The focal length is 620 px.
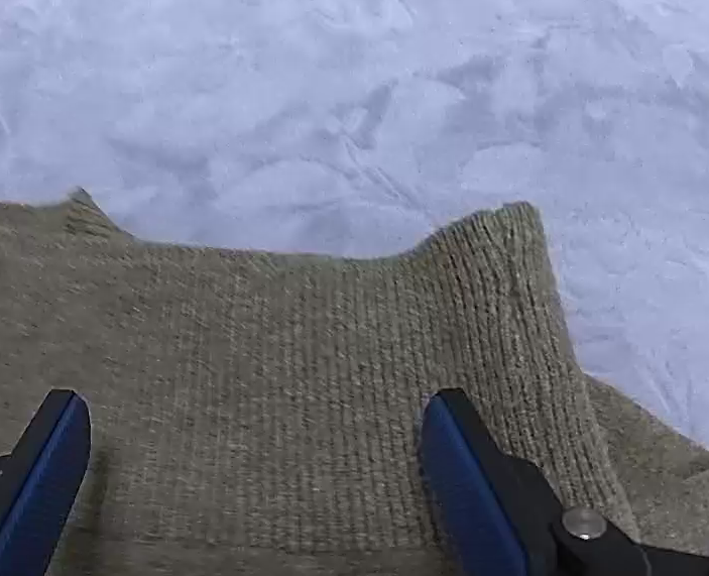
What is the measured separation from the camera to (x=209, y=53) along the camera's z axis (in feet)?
0.681

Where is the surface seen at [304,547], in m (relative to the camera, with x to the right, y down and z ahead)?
(-0.010, 0.058, 0.130)

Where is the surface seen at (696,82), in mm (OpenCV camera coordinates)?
(132, -73, 200)

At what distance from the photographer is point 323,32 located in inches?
8.38

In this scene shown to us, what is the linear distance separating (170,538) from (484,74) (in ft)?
0.554

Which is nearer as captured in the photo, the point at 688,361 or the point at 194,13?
the point at 688,361

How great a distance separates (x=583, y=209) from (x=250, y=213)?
0.099 m

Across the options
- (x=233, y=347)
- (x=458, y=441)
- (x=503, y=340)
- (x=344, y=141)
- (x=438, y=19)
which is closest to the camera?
(x=458, y=441)

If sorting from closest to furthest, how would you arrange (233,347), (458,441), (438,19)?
(458,441) → (233,347) → (438,19)

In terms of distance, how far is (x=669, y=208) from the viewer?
17.8cm

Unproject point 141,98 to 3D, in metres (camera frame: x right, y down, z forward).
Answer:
(-0.071, -0.064, 0.195)

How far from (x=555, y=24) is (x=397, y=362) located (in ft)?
0.479

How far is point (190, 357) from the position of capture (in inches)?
6.35

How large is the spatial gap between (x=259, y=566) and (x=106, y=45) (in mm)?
188

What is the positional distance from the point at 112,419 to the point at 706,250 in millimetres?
181

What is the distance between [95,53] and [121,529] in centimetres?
16.8

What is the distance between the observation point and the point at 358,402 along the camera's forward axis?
0.477 ft

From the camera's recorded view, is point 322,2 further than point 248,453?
Yes

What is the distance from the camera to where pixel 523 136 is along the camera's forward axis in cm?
18.7

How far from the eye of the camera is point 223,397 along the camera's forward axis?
15.5cm

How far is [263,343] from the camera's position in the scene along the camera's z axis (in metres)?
0.161

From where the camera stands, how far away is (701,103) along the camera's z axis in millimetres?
195

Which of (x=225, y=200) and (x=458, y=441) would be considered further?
(x=225, y=200)
